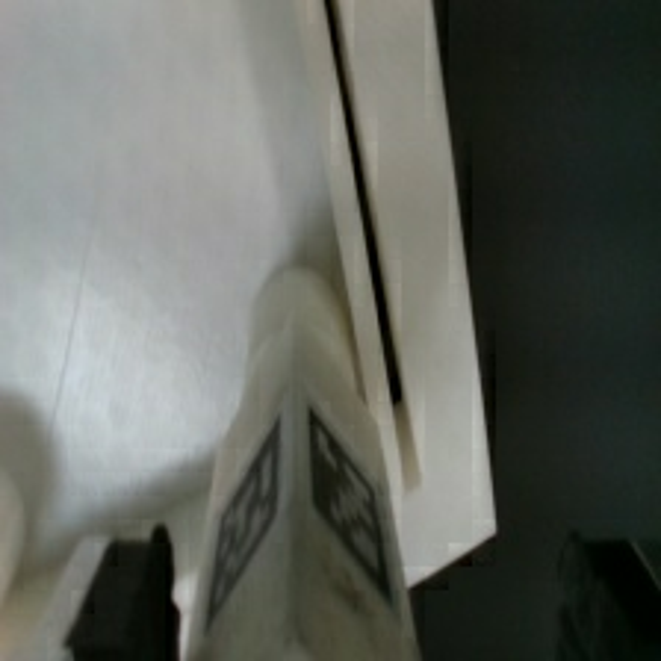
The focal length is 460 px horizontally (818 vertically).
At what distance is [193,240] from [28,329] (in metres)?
0.054

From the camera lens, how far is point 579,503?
0.182m

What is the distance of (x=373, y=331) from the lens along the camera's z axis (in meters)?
0.126

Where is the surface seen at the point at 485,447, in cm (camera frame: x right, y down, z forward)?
(4.4, 2.0, 13.6)

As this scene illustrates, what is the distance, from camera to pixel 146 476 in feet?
0.531

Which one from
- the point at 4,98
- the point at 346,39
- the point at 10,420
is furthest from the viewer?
the point at 10,420

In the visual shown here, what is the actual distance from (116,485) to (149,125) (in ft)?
0.237

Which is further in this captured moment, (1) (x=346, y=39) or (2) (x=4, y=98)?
(2) (x=4, y=98)

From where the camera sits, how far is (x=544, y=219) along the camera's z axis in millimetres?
155

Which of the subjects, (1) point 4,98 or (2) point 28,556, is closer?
(1) point 4,98

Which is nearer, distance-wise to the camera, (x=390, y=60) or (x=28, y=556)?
(x=390, y=60)

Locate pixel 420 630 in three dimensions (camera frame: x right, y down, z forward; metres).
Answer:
(0.034, 0.069, 0.189)

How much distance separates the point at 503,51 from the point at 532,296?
0.048 metres

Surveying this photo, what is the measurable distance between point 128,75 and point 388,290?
8.1cm

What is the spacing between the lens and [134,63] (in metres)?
0.131

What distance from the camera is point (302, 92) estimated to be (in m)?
0.137

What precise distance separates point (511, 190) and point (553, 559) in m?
0.091

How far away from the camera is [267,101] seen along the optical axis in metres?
0.137

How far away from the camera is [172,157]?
13.8 cm

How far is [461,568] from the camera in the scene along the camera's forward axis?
18.4 cm

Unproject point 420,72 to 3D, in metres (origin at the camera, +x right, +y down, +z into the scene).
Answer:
(0.020, -0.033, 0.110)

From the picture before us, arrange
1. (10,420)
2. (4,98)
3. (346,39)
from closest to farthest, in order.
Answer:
(346,39)
(4,98)
(10,420)
